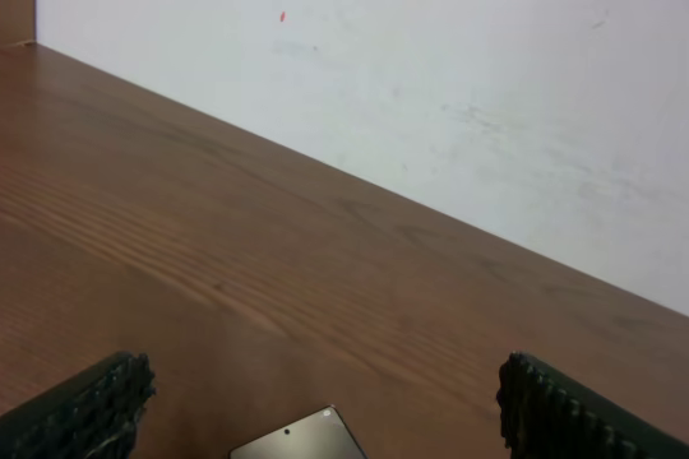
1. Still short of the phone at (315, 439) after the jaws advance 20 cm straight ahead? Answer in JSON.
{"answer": false}
